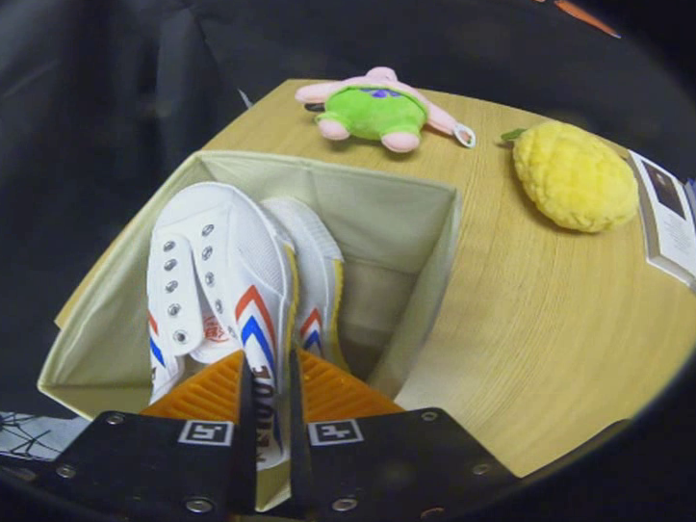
| viewer distance to the point at x=41, y=244 (millimetres) | 502 |
| the point at x=166, y=417 depth value (millimetres) | 76 |
| the point at x=491, y=373 vs the point at x=447, y=171 farther | point at x=447, y=171 |
| distance from camera to the point at x=487, y=274 (millimetres) | 309 |
| greater camera distance (the point at x=120, y=348, the point at x=454, y=136) | point at x=454, y=136 |
| estimated 3D distance, the point at x=120, y=348 to the point at x=447, y=171 (millimetres) | 415 |
